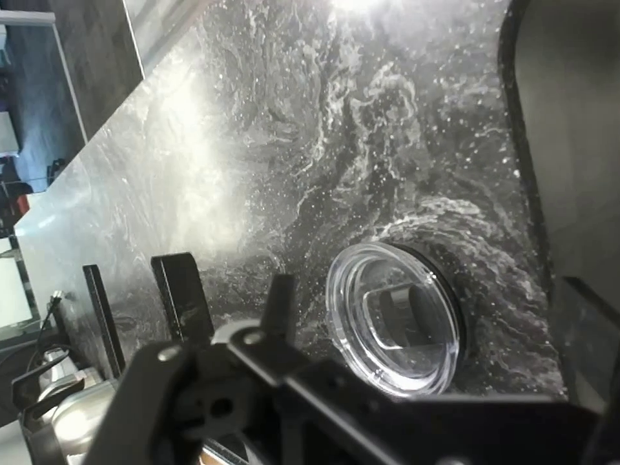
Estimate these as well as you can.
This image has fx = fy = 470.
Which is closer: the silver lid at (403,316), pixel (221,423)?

pixel (221,423)

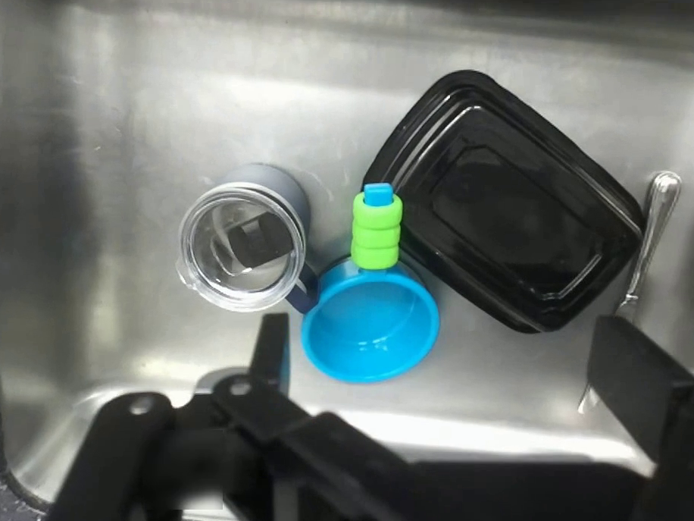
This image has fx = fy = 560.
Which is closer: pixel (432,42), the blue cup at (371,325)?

pixel (432,42)

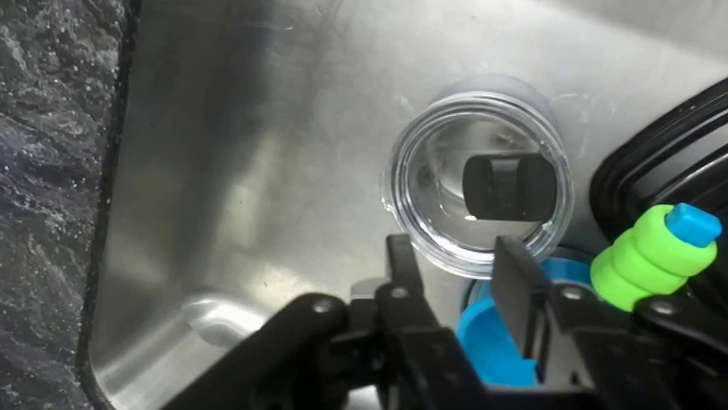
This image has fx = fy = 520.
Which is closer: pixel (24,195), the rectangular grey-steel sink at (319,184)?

pixel (24,195)

